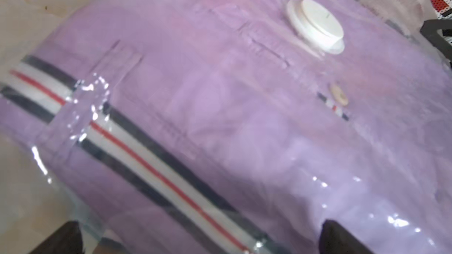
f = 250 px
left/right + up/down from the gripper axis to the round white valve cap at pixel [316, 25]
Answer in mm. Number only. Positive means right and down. (78, -52)
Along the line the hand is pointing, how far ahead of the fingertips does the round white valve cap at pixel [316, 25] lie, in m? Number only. 0.100
